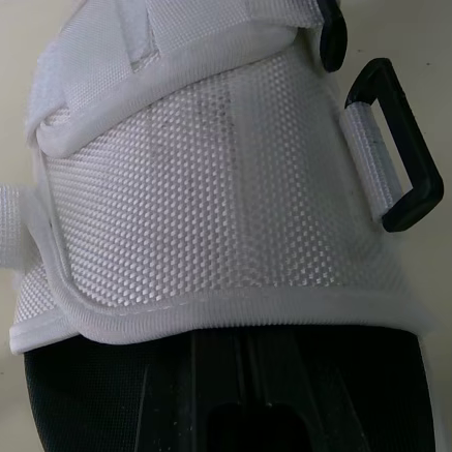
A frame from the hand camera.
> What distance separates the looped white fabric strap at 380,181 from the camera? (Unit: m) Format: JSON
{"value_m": 0.086}
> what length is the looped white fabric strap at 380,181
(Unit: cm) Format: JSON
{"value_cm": 2.5}
